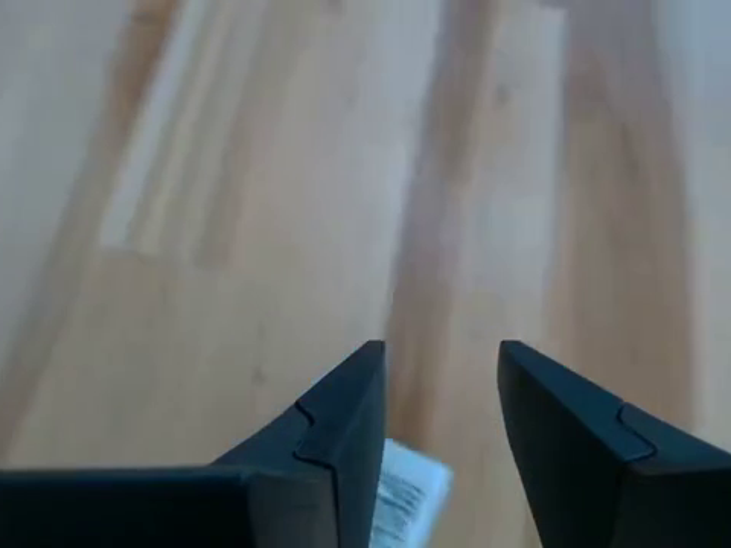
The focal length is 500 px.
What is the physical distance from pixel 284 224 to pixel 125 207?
46mm

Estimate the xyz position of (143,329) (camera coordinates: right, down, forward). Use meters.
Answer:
(-0.059, 0.015, 0.136)

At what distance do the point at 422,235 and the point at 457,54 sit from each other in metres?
0.06

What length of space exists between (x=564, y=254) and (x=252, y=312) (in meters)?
0.09

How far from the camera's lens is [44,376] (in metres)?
0.13

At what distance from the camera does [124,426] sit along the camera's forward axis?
5.09 inches

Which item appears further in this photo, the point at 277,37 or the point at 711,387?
the point at 277,37

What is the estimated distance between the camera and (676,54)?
6.14 inches

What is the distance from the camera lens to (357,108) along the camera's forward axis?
0.506 ft

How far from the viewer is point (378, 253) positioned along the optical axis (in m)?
0.14

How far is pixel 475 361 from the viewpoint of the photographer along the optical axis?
130 millimetres

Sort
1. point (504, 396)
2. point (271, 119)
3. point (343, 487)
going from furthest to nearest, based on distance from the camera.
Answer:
point (271, 119)
point (504, 396)
point (343, 487)

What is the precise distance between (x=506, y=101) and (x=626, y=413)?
11.3cm

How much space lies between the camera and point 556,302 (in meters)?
0.13

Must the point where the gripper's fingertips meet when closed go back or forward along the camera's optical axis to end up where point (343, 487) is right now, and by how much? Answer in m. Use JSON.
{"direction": "back", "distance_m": 0.044}

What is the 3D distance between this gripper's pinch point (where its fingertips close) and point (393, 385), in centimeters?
2.6

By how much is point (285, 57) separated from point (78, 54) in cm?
6.6

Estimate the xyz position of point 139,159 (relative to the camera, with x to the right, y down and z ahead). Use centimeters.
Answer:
(-6.7, -3.4, 15.2)

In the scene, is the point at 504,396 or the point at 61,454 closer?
the point at 504,396

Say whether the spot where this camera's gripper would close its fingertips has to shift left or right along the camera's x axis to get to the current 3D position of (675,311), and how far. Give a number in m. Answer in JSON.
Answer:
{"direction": "right", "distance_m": 0.068}

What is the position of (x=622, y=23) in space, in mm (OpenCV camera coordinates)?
(87, -85, 160)

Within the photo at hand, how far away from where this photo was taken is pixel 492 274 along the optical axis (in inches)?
5.38

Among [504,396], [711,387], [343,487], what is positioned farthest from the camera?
[711,387]

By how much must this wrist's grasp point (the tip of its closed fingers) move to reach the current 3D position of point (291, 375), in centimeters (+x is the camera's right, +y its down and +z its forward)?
(-3.7, 0.8, 2.3)

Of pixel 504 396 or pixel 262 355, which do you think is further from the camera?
pixel 262 355

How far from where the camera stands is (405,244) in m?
0.14

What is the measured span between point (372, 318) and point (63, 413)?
83mm
